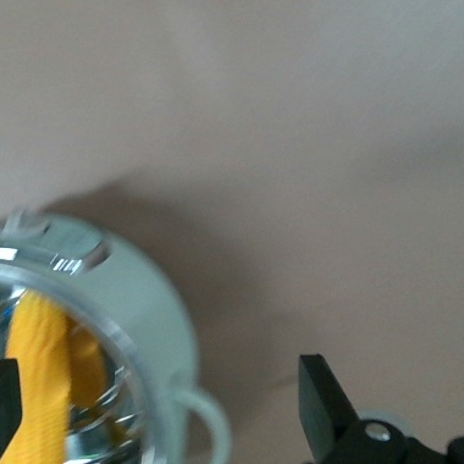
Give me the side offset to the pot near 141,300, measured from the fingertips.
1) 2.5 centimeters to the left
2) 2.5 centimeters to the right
1
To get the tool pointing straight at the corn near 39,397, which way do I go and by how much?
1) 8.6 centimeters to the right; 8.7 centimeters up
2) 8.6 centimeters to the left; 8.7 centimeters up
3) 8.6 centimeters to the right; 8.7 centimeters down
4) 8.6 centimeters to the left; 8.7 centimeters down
4
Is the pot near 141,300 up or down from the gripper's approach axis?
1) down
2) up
1
